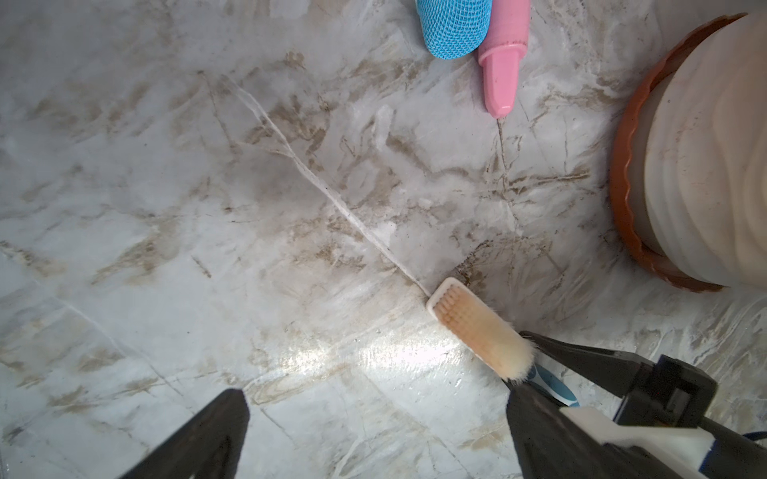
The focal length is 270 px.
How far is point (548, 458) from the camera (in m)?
0.075
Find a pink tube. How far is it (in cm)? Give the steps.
Position in the image: (504, 45)
Endpoints: (478, 50), (519, 61)
Apparent size = √((519 − 478)² + (61 − 50)²) = 42 px
Physical size ≈ 2.9 cm
Distance from the camera = focal length × physical size / apparent size = 270 × 2.9 / 42 = 18.6 cm
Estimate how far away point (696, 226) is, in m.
0.194
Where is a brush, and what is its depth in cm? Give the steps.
Position in the image: (485, 333)
Endpoints: (469, 347), (497, 314)
Apparent size = √((497 − 469)² + (347 − 314)²) = 43 px
Physical size ≈ 3.1 cm
Distance from the camera = focal length × physical size / apparent size = 270 × 3.1 / 43 = 19.5 cm
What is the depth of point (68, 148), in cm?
16.4
